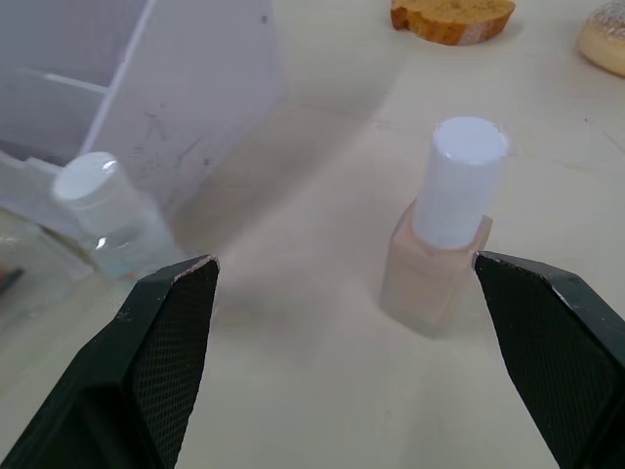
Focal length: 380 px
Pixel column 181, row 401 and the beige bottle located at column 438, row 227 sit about 0.099 meters from each other.
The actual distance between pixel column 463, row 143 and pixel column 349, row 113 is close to 0.190 meters.
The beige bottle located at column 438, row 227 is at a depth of 0.135 meters.
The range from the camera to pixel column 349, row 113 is 0.294 meters.
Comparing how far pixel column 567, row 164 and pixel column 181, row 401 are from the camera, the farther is pixel column 567, row 164.
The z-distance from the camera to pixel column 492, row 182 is 0.119 meters.
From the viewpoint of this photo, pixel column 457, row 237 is 0.137 meters away.
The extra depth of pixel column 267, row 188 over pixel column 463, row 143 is 0.138 meters.
